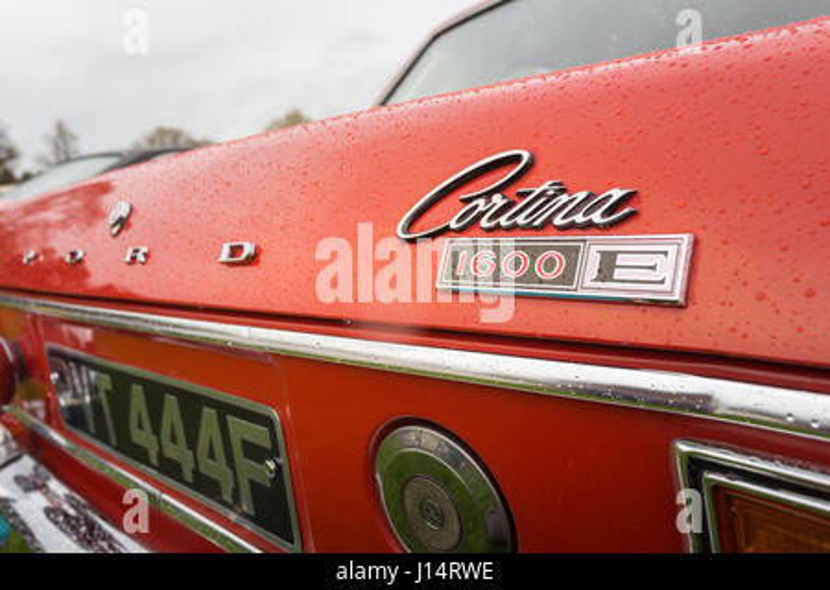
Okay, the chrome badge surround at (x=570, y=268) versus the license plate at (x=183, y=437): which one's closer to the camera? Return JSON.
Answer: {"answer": "chrome badge surround"}
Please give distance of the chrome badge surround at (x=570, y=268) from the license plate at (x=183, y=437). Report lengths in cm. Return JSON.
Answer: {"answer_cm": 43.9}
